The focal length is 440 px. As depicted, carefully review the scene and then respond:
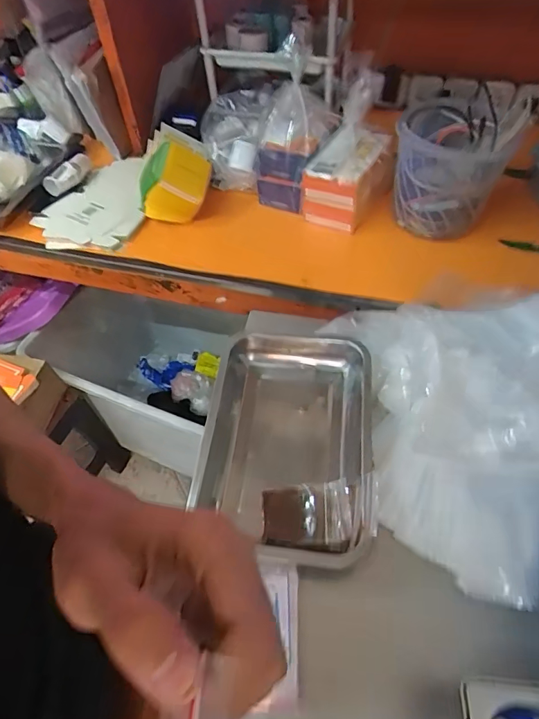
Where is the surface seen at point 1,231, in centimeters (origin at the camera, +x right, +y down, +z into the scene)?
(-54.5, -26.2, 90.0)

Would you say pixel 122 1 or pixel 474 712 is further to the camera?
pixel 122 1

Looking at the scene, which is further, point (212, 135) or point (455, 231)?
point (212, 135)

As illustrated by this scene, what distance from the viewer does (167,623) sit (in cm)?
15.0

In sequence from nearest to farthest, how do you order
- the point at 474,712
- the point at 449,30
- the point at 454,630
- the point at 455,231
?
the point at 474,712 → the point at 454,630 → the point at 455,231 → the point at 449,30

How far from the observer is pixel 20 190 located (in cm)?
94.2

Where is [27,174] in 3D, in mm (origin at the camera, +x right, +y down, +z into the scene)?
(-524, -401, 956)

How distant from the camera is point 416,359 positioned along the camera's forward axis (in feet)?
1.980

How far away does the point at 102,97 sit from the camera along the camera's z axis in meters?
1.014

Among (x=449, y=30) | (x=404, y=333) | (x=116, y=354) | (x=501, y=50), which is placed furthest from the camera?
(x=116, y=354)

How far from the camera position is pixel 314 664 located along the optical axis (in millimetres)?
491

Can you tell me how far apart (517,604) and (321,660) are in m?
0.222

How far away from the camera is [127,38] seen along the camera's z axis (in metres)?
0.911

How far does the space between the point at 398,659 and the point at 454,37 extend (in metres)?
1.155

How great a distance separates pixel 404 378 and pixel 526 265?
16.35 inches

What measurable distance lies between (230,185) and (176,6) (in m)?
0.329

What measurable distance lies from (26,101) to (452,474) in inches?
53.34

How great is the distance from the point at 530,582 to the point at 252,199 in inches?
34.03

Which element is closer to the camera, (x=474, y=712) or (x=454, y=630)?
(x=474, y=712)

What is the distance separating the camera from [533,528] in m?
0.503

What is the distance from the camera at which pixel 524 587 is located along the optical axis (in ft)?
1.603

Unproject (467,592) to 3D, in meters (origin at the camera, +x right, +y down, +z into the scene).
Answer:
(0.220, 0.260, 0.492)

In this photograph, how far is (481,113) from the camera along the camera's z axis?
79.5 cm
